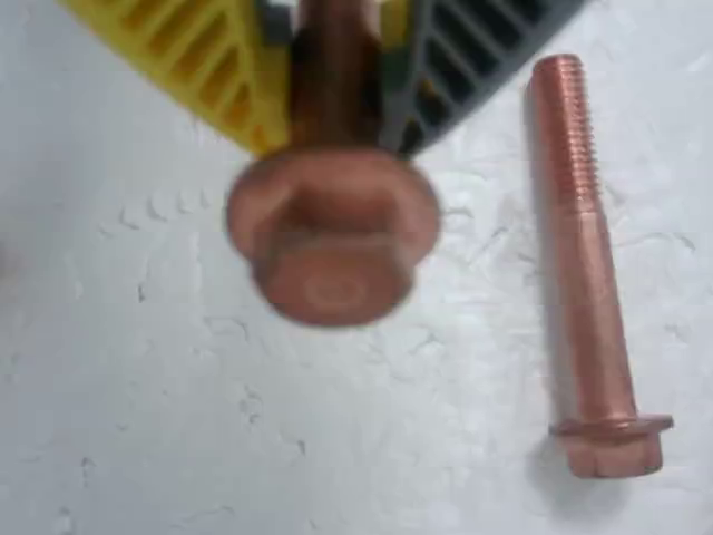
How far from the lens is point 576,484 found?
18.6 centimetres

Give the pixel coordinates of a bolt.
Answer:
(332, 239)

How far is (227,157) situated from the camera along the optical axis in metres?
0.203

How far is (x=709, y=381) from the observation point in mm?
180
